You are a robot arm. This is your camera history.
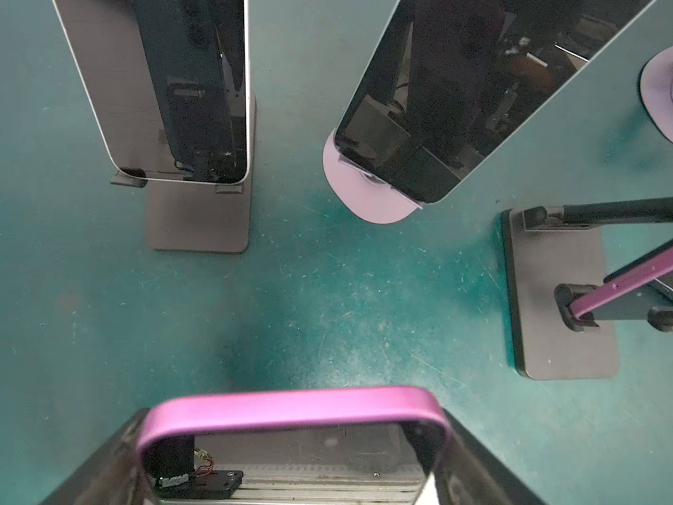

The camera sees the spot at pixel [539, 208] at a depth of twenty-four centimetres.
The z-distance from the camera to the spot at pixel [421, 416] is seven centimetres.
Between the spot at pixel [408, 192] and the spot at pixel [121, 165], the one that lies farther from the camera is the spot at pixel [408, 192].
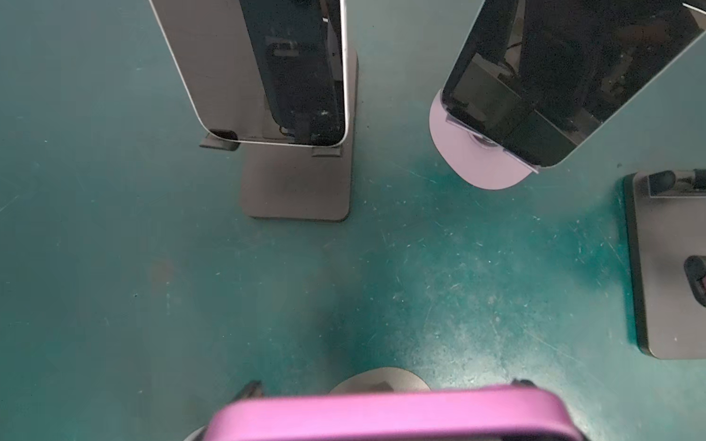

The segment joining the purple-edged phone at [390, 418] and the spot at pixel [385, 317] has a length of fifteen centimetres.
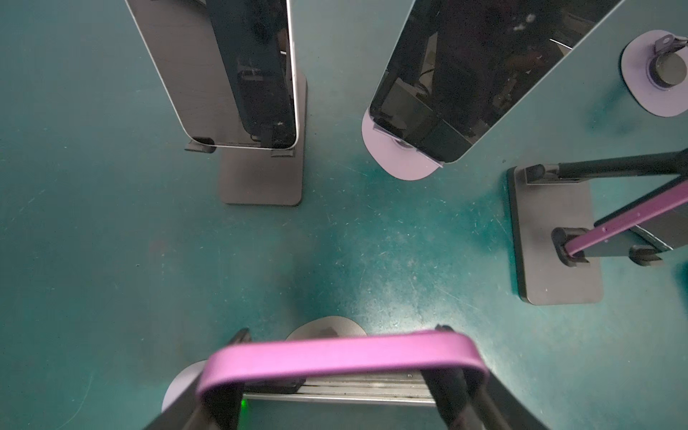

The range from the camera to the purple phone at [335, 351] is six centimetres.
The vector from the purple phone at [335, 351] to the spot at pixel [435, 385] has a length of four centimetres.
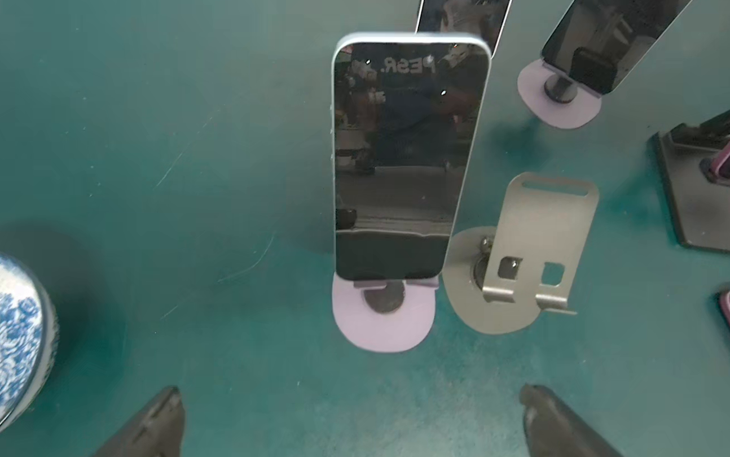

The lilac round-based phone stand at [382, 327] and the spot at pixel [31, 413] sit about twenty-five centimetres from each other.
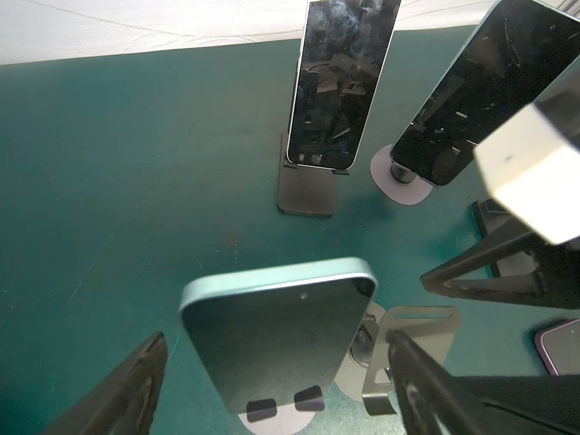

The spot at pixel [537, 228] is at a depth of eight centimetres.
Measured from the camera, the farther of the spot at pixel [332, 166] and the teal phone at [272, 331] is the spot at pixel [332, 166].
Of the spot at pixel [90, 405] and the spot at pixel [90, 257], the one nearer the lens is the spot at pixel [90, 405].
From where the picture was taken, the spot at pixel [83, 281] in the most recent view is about twenty-four centimetres away.
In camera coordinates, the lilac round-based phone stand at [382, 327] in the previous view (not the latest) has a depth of thirty centimetres.
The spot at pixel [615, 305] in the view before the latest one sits thirty-three centimetres from the camera.
